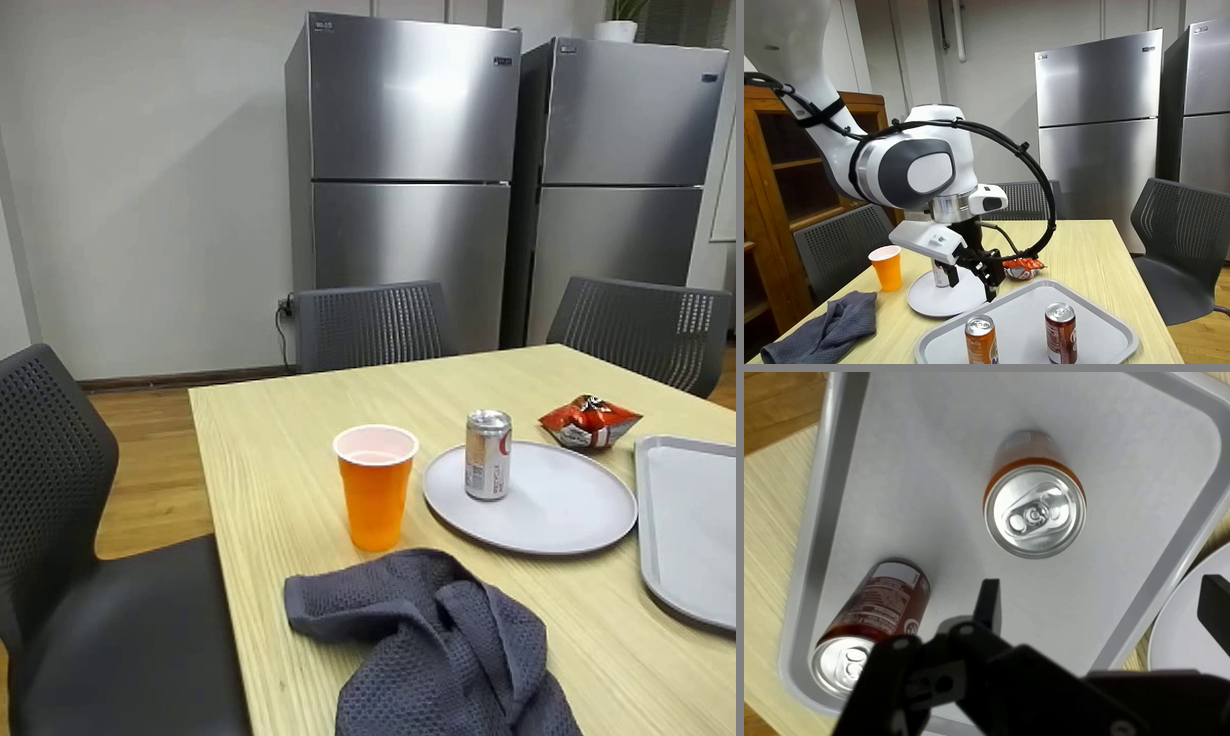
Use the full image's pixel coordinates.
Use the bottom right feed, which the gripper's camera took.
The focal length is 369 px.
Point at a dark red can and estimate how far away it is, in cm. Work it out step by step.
Pixel: (881, 599)
Endpoints: (825, 692), (919, 567)
Span in pixels = √((919 − 825)² + (692 − 567)²) = 156 px
Actual span ≈ 11.2 cm
Distance = focal length × actual span ÷ span in pixels = 369 × 11.2 ÷ 156 = 26.5 cm
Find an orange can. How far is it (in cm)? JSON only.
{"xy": [1036, 513], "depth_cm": 19.7}
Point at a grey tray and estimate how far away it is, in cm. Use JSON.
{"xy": [1123, 498], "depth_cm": 30.3}
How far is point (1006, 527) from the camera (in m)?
0.200
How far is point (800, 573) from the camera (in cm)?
30.3
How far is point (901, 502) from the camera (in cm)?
29.7
